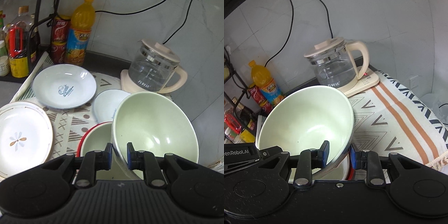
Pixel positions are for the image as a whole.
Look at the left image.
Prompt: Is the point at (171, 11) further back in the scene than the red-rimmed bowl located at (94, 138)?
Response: Yep

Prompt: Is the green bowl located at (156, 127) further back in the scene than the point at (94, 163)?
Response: Yep

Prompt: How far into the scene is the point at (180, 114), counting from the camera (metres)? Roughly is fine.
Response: Approximately 0.20 m

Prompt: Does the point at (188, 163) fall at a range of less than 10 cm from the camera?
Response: Yep

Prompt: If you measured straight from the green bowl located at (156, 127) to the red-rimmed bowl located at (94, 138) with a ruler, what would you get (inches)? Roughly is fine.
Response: Approximately 4 in

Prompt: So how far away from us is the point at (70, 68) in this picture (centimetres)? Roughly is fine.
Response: Approximately 41 cm

